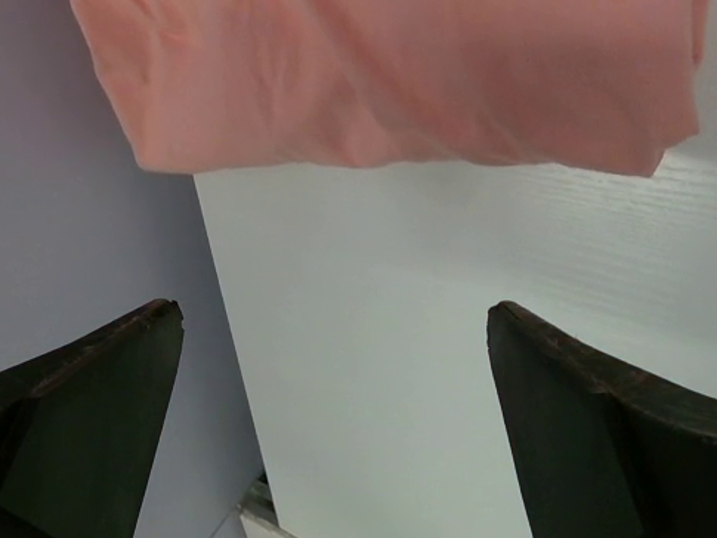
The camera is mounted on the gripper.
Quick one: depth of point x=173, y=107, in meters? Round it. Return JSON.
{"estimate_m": 0.24}
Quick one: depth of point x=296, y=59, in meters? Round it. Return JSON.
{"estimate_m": 0.19}
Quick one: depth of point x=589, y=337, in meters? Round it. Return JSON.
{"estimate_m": 0.23}
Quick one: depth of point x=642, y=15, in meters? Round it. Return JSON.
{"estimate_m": 0.13}
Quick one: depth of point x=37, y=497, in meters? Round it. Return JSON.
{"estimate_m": 0.09}
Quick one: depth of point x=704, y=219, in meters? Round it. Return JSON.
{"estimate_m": 0.18}
